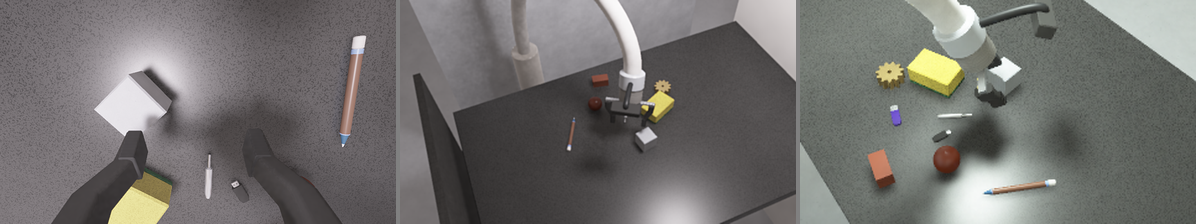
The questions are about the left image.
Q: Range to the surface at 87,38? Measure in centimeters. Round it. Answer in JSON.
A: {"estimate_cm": 17}
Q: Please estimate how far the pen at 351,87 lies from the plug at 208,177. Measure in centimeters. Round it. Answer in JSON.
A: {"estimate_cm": 18}
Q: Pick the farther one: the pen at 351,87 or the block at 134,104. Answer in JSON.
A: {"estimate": "pen"}
